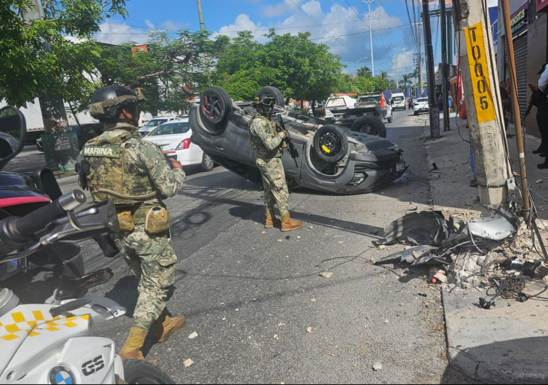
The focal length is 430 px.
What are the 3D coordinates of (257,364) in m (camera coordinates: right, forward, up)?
(-0.12, 3.07, -1.23)

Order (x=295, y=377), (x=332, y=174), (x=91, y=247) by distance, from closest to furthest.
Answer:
1. (x=295, y=377)
2. (x=91, y=247)
3. (x=332, y=174)

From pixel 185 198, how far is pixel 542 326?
6.81 metres

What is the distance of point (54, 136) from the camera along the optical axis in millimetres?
14875

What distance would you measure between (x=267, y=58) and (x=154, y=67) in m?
8.03

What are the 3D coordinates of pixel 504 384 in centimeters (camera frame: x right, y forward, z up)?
(141, 263, -118)

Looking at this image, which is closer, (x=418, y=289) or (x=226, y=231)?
(x=418, y=289)

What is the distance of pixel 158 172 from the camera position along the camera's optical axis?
9.79 feet

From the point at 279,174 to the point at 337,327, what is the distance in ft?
9.76

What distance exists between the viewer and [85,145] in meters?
3.07

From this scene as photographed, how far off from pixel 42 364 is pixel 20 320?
28 centimetres

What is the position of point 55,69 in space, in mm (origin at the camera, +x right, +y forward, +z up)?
(-6547, 12898, 3682)

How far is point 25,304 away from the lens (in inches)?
82.1

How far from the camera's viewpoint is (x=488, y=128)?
4.30m

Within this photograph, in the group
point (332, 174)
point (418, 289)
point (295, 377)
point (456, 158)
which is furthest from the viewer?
point (456, 158)

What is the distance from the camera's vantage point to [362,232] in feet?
19.0

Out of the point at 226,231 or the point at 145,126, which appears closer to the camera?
the point at 226,231

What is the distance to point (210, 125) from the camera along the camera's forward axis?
27.8 ft

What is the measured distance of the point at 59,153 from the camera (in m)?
15.0

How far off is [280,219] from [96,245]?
2744 millimetres

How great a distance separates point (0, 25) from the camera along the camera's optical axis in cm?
1060

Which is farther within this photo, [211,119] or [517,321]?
[211,119]

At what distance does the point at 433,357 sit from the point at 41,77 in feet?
41.6
